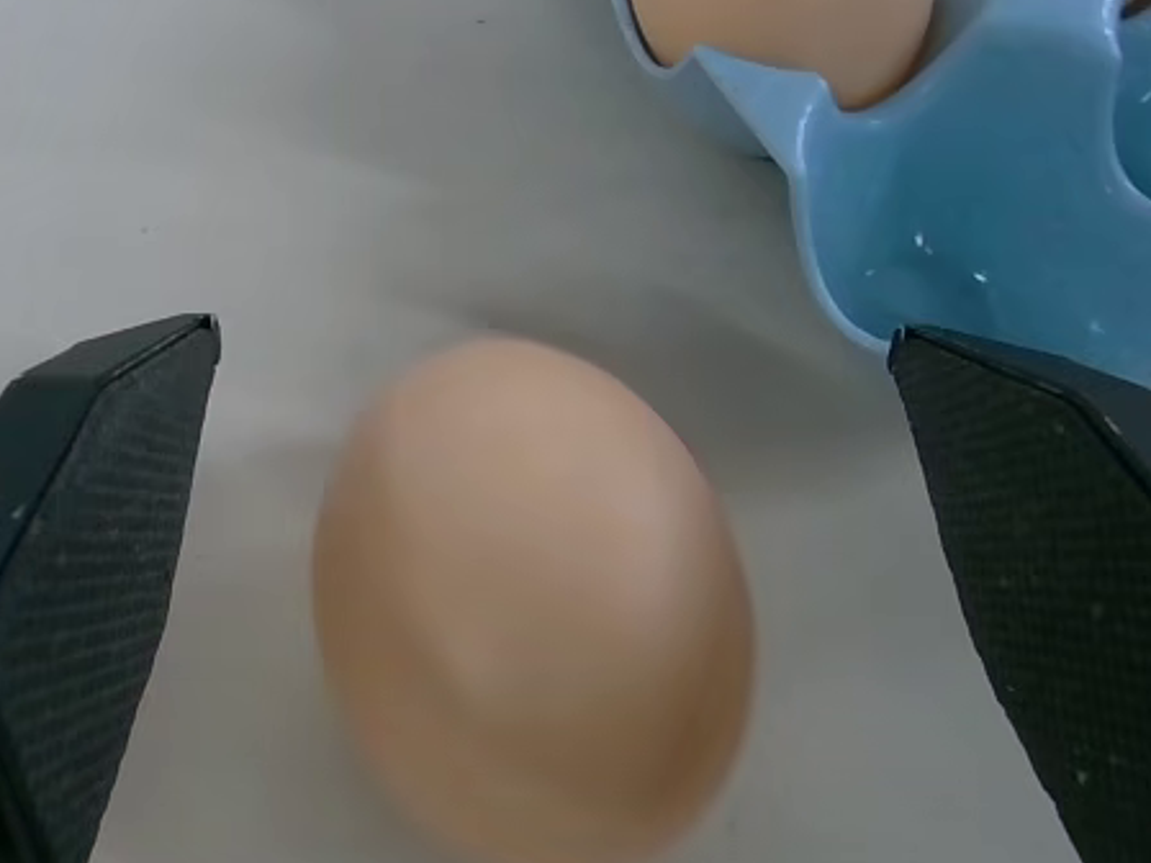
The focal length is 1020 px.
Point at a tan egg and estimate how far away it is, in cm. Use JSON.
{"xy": [535, 635], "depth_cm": 7.8}
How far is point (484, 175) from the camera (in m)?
0.152
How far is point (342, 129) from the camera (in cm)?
15.6
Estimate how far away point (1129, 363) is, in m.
0.110
